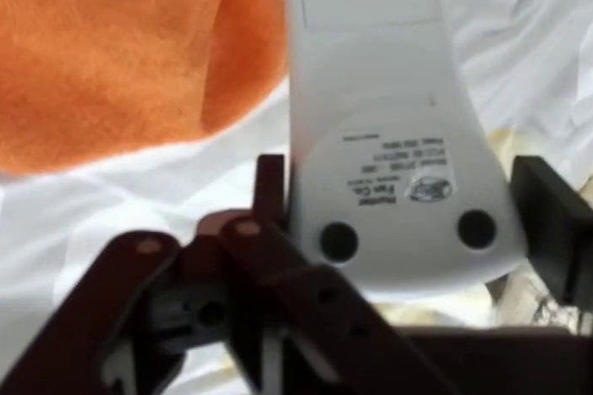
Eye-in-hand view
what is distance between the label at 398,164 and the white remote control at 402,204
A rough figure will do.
1 cm

